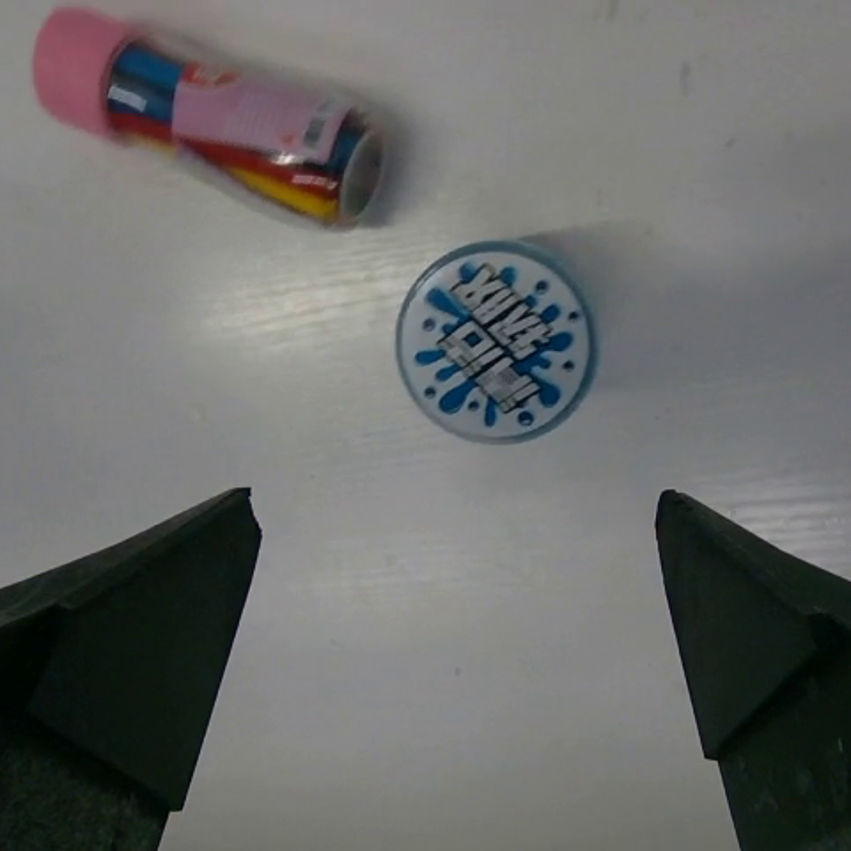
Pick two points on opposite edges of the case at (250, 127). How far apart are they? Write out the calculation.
Real size: about 12.8 cm
Edges: (35, 44), (382, 179)
Apparent size = sqrt((382 - 35)^2 + (179 - 44)^2) = 372 px
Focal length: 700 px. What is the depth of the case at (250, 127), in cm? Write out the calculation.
Distance = focal length * real size / apparent size = 700 * 12.8 / 372 = 24.1 cm
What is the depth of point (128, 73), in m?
0.238
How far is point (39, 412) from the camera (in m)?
0.318
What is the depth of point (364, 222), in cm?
27.9
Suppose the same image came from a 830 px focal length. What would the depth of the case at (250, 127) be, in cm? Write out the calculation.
Distance = focal length * real size / apparent size = 830 * 12.8 / 372 = 28.6 cm
